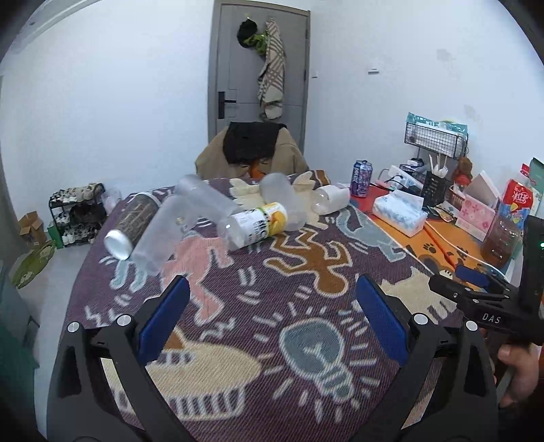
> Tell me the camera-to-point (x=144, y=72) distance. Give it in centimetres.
113.5cm.
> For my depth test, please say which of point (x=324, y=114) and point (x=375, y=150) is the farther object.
Point (x=324, y=114).
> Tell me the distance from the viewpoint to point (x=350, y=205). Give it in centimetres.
56.0cm.
